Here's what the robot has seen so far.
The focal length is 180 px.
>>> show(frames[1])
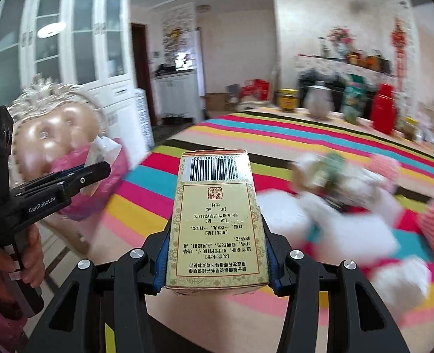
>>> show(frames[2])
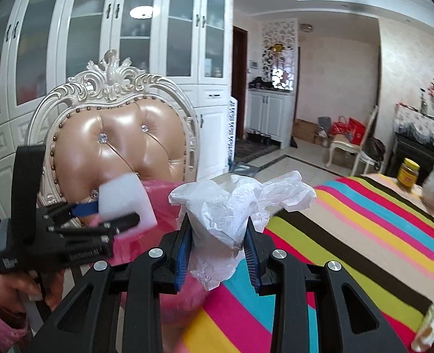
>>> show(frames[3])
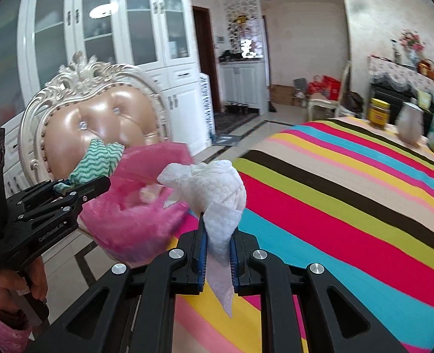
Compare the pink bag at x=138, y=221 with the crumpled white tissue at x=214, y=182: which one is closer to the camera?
the crumpled white tissue

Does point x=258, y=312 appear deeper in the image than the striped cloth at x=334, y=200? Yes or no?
no

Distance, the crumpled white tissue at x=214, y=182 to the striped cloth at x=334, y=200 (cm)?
approx. 24.5 cm

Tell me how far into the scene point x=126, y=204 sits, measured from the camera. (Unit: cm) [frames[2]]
approx. 18.9 cm

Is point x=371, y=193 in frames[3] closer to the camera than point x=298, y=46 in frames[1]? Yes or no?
yes

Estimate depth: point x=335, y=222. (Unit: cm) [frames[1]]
approx. 16.0 cm

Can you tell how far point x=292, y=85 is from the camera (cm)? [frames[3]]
approx. 343.9 cm

